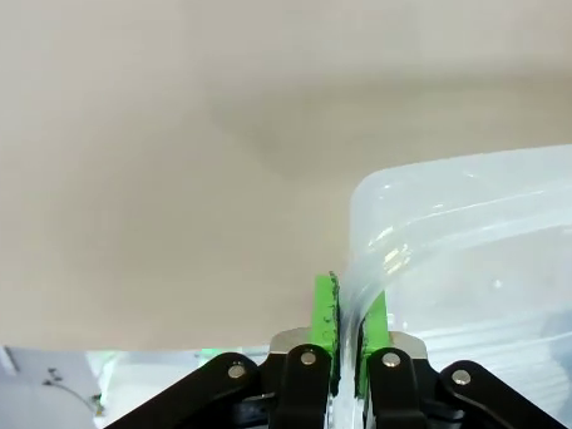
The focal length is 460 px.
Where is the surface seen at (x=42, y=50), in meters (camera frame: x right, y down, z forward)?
(-0.208, -0.134, 0.328)

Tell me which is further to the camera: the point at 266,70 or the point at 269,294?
the point at 269,294

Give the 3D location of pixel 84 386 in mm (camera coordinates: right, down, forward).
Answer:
(-863, 732, 1715)

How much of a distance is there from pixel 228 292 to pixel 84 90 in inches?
8.89

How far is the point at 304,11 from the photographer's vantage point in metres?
0.320

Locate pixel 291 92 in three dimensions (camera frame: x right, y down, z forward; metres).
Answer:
(0.004, -0.095, 0.347)

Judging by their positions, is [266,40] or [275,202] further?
[275,202]

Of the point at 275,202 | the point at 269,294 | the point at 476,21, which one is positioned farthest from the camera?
the point at 269,294

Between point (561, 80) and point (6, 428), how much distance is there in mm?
2650

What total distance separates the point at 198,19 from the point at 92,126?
0.127 m

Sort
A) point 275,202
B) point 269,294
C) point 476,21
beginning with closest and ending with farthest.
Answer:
point 476,21, point 275,202, point 269,294

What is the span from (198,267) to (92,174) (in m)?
0.129

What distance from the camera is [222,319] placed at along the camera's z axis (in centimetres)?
44.4

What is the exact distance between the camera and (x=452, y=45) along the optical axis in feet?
1.080

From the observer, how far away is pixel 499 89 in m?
0.344

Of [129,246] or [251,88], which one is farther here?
[129,246]

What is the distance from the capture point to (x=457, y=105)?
0.351m

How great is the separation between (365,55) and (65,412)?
2097mm

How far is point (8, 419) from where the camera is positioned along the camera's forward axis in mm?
1868

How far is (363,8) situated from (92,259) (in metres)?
0.331

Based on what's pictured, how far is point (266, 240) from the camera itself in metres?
0.405

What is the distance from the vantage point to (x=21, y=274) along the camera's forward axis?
0.424 meters

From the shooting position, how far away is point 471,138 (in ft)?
1.196
